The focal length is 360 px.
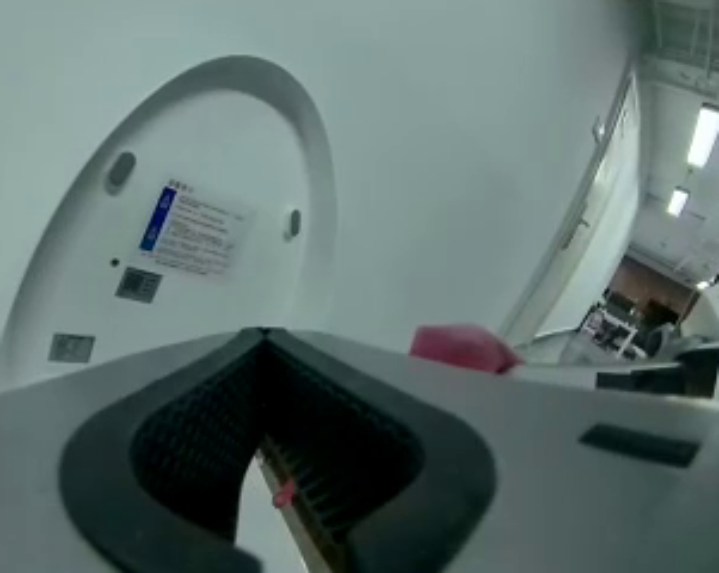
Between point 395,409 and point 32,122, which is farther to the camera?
point 32,122

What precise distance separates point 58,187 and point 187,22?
1.063 ft

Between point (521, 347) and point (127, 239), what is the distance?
10.523 feet

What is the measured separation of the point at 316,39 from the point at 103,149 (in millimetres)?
434

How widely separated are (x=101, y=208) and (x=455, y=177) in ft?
3.147

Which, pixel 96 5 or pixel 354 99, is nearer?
pixel 96 5

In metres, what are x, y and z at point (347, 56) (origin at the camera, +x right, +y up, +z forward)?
(-0.003, 0.423, 0.586)

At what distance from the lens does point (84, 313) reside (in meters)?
0.347

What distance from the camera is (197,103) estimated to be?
34.0 cm

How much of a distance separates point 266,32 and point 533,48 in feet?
3.263

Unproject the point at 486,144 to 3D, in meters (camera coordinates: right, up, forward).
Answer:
(0.411, 0.414, 1.080)

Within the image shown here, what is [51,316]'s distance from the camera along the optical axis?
31.6cm

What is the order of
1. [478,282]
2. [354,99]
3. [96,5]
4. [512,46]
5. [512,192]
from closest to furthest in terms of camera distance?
[96,5] < [354,99] < [512,46] < [512,192] < [478,282]

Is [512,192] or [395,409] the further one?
[512,192]

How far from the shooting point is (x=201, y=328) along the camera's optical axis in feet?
1.591

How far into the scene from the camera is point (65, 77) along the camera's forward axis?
12.34 inches

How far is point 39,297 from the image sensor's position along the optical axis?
29.6cm

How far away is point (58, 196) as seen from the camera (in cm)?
40.6

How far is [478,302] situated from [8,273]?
1.733m

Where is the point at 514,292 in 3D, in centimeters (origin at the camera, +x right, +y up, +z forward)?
(86.5, -6.1, 210.6)

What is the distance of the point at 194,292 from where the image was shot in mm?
452

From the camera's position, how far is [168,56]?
387 millimetres

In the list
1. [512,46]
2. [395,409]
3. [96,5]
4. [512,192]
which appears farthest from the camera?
[512,192]
